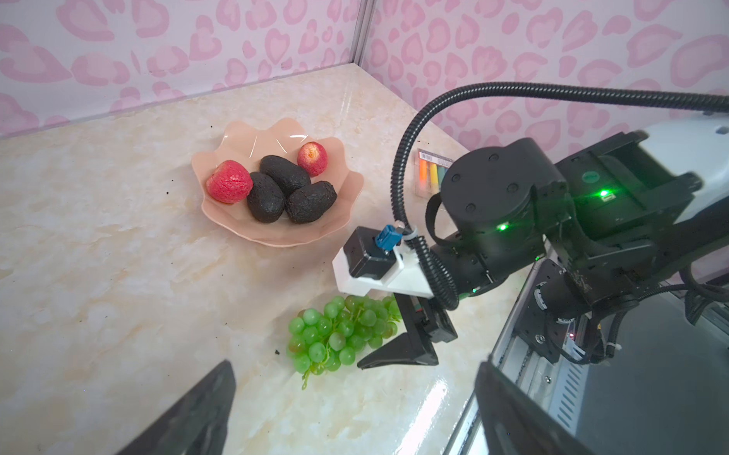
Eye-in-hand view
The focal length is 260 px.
Input: What is the direct line distance between pixel (480, 171) and pixel (539, 415)? Measure in cm. No need to be exact. Just the number.
Output: 15
Input: Calculate the distance from the small red-yellow fruit at (312, 157) to pixel (619, 20). Measure in cm. No need to be exact. Just the number.
Output: 62
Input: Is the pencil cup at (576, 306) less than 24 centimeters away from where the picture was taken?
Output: Pencil cup not found.
Input: How far does pixel (287, 102) sit from pixel (645, 14)? Measure in cm. No need to be exact. Just the number.
Output: 70
